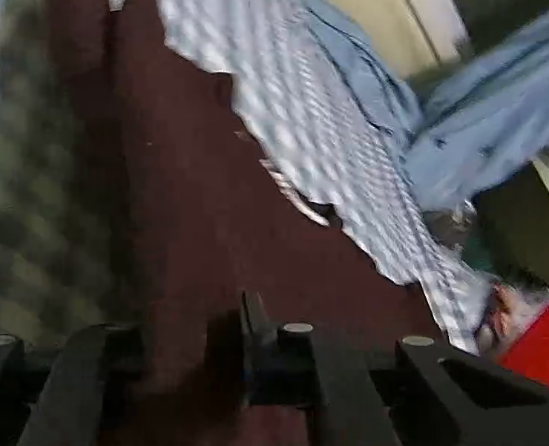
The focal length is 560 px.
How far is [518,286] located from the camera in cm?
123.3

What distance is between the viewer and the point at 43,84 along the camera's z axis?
0.698 feet

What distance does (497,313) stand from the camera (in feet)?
3.788

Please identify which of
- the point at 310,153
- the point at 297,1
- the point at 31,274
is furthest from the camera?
the point at 297,1

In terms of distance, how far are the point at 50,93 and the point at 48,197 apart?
0.056 metres

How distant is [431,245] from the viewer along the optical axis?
1.180 m

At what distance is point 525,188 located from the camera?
59.49 inches

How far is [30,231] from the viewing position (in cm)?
17.3

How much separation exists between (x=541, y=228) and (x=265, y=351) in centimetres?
154.2

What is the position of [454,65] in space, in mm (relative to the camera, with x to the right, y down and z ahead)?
(512, -428, 1449)

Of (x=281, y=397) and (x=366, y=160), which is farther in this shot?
(x=366, y=160)

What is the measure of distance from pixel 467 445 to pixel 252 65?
1.607 feet

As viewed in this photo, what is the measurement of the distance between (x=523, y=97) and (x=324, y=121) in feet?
2.649

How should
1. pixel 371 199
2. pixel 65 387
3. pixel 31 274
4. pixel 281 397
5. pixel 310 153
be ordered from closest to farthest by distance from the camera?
pixel 65 387, pixel 281 397, pixel 31 274, pixel 310 153, pixel 371 199

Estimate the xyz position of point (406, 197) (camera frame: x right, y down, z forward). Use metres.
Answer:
(0.279, -0.050, 1.140)

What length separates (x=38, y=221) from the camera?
0.588 feet

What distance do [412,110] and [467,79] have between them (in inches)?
6.77

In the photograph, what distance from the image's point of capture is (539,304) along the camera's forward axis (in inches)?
43.93

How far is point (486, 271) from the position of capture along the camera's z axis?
138.1 centimetres

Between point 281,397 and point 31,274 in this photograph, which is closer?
point 281,397

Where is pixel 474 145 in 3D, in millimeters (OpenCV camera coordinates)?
(505, -186, 1316)

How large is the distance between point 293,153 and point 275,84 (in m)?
0.102

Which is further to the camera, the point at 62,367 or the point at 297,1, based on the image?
the point at 297,1
